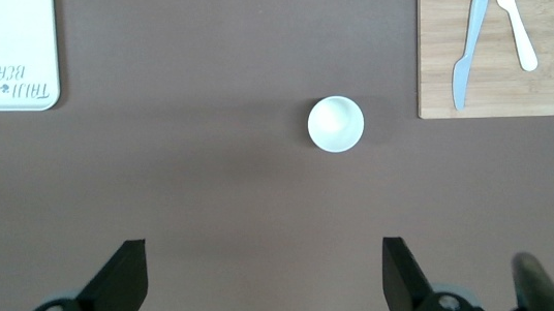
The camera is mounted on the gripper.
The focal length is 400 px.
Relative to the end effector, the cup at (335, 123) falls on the right.
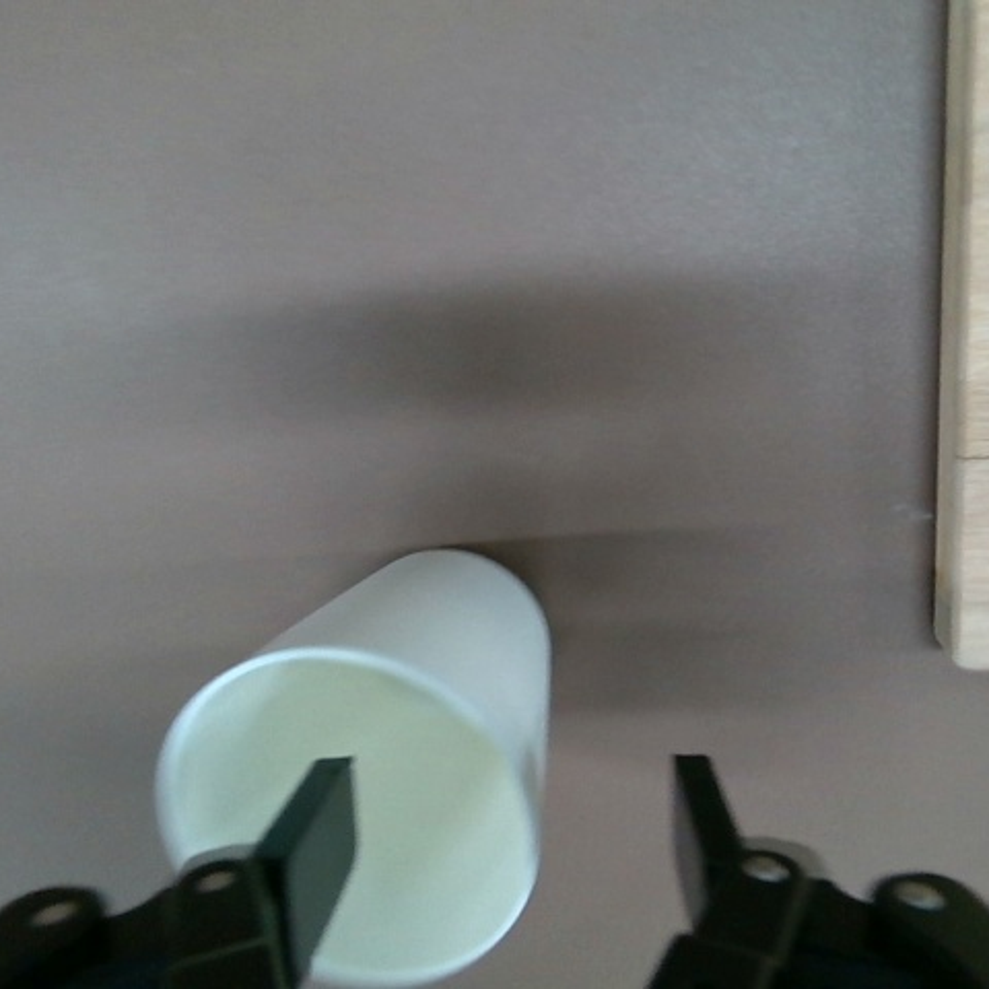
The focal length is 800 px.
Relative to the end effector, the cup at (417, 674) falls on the left.
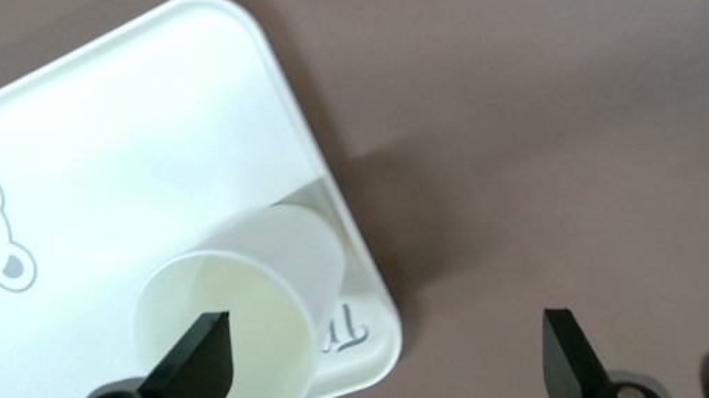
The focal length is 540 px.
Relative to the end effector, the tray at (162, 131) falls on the left.
